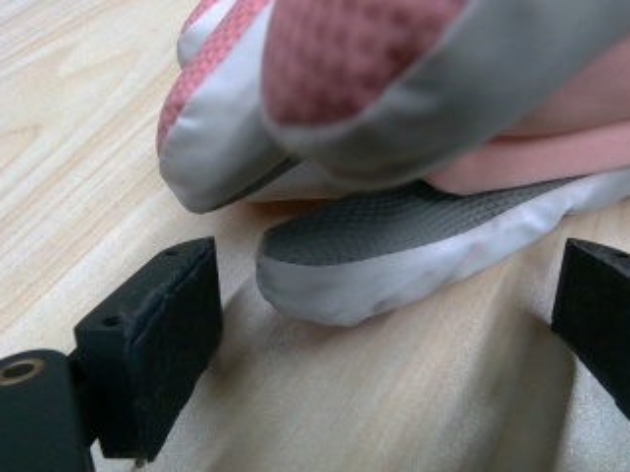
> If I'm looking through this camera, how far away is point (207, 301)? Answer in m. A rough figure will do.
~0.09 meters
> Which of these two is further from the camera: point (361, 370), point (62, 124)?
point (62, 124)
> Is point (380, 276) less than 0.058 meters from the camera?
no
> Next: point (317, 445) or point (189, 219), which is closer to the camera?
point (317, 445)
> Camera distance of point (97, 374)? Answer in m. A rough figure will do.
~0.06 meters
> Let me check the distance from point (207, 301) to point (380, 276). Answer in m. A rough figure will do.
~0.03 meters
